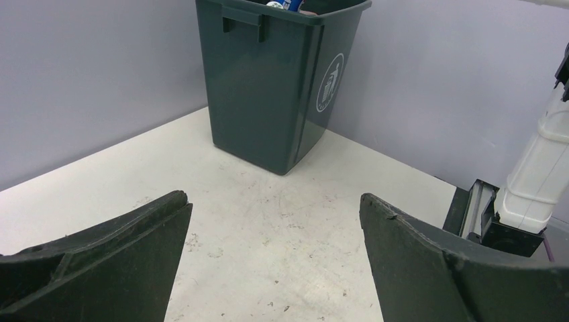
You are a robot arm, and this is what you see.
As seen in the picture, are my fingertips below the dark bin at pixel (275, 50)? yes
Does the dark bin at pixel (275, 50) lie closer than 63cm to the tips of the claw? yes
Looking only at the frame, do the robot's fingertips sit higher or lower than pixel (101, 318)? higher
